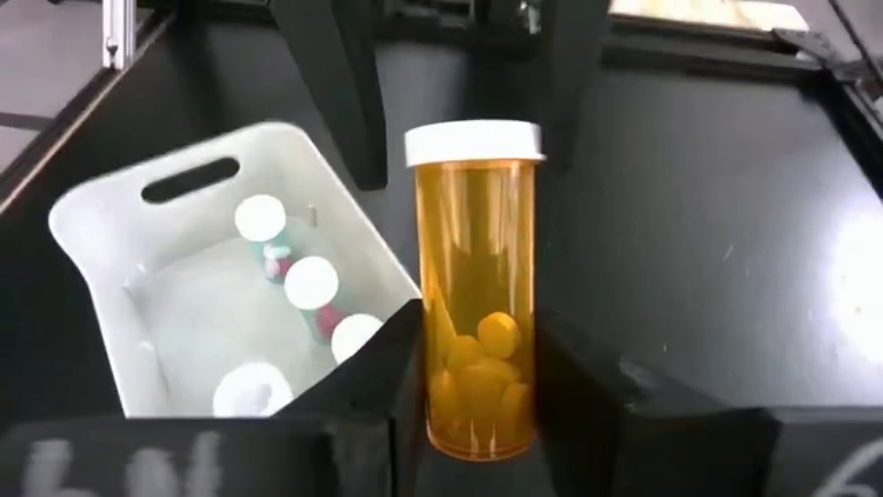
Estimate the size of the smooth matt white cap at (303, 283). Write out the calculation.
Actual span ≈ 2.8 cm
Endpoints: (284, 283), (338, 283)
Apparent span = 338 - 284 = 54 px
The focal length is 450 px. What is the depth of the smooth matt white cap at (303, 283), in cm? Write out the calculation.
Depth = focal length * actual span / apparent span = 450 * 2.8 / 54 = 23.3 cm
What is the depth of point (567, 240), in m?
0.335
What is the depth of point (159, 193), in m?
0.272
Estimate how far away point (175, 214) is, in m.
0.275
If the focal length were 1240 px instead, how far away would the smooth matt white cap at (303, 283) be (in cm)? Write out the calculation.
Depth = focal length * actual span / apparent span = 1240 * 2.8 / 54 = 64.3 cm
